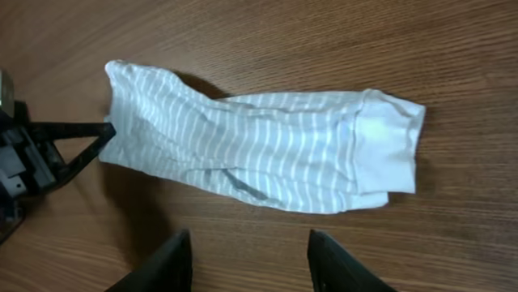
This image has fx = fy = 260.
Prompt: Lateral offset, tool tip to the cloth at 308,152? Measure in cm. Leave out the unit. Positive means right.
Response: 4.0

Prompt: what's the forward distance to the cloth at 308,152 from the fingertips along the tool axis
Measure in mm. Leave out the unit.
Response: 111

